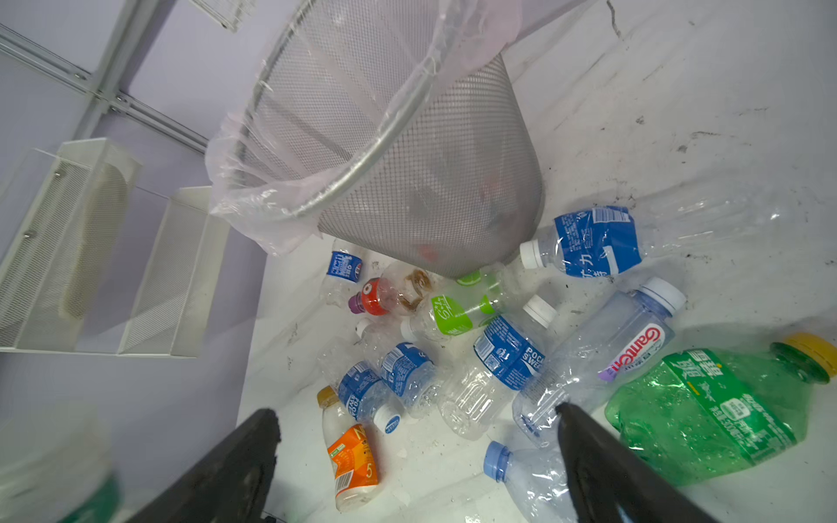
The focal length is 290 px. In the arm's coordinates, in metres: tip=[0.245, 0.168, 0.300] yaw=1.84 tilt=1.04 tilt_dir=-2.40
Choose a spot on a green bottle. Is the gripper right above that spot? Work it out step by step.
Green bottle: pixel (713, 411)
Spot straight below the gripper: (581, 395)
Offset right in the image: about 0.094 m
Offset up in the image: about -0.008 m
Image right, in the arm's axes = (cos(yaw), sin(yaw)) = (cos(1.84), sin(1.84)) = (-0.266, 0.964)
Image up, in the arm's axes = (-sin(yaw), cos(yaw)) = (-0.964, -0.266)
Move = offset right * image right + offset up * image up = 0.094 * (-0.266, 0.964) + (-0.008) * (-0.964, -0.266) = (-0.017, 0.093) m
New position = tip + move = (0.245, 0.168) + (-0.017, 0.093) = (0.228, 0.261) m
Distance to move = sqrt((-0.017)^2 + 0.093^2) = 0.095 m
Lined up (within 0.02 m)? 0.095 >= 0.02, so no
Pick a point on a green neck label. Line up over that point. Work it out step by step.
Green neck label: pixel (754, 427)
Spot straight below the gripper: (581, 395)
Offset right in the image: about 0.112 m
Offset up in the image: about -0.018 m
Image right, in the arm's axes = (cos(yaw), sin(yaw)) = (cos(1.84), sin(1.84)) = (-0.266, 0.964)
Image up, in the arm's axes = (-sin(yaw), cos(yaw)) = (-0.964, -0.266)
Move = offset right * image right + offset up * image up = 0.112 * (-0.266, 0.964) + (-0.018) * (-0.964, -0.266) = (-0.012, 0.113) m
New position = tip + move = (0.245, 0.168) + (-0.012, 0.113) = (0.233, 0.281) m
Distance to move = sqrt((-0.012)^2 + 0.113^2) = 0.114 m
Lined up before moving (within 0.02 m)? 0.114 >= 0.02, so no
